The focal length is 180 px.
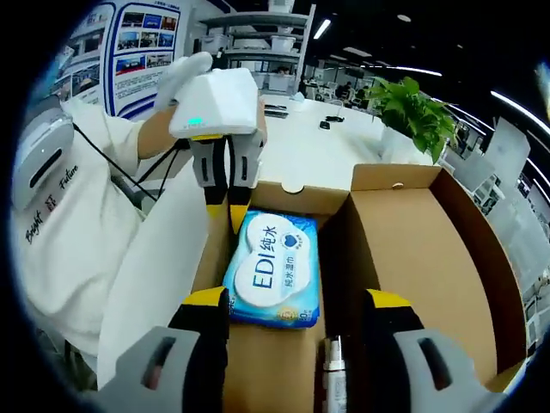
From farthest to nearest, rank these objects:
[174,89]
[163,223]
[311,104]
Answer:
[311,104]
[163,223]
[174,89]

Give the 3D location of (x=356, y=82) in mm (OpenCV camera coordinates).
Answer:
(1922, -3741, 4078)

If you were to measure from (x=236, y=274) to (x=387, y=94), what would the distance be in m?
0.661

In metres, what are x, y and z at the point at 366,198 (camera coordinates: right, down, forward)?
(0.096, -0.015, 0.216)

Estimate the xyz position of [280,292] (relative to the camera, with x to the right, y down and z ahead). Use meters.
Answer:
(-0.009, 0.075, 0.154)

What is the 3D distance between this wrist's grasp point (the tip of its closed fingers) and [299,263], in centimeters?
5.1

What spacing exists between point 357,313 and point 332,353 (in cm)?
5.0

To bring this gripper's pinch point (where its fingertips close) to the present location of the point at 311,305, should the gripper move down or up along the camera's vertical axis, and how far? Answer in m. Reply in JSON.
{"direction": "down", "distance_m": 0.036}

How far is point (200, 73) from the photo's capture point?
0.095 metres

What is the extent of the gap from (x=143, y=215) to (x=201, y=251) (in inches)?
7.05

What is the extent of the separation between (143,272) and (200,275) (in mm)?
155

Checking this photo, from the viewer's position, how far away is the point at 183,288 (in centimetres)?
18.8

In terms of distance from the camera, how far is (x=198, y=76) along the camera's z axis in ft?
0.308

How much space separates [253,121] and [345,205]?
6.37 inches

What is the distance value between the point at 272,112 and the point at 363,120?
75.1cm

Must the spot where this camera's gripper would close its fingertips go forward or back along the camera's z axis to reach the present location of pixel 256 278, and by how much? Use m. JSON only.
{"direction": "forward", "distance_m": 0.032}

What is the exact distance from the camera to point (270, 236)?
0.197 meters

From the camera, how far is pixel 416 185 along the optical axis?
218mm

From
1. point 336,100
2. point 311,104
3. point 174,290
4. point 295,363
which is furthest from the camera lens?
point 336,100

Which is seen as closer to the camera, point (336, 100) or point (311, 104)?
point (311, 104)

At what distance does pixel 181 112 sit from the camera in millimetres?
98

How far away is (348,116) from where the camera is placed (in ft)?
3.670

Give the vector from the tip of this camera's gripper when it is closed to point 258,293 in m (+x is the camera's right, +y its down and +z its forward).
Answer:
(-0.040, 0.020, 0.021)

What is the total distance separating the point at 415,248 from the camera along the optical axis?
0.505ft

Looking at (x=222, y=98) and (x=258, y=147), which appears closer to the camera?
(x=222, y=98)

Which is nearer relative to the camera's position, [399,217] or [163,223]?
[399,217]

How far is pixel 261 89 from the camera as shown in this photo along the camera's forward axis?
6.326ft
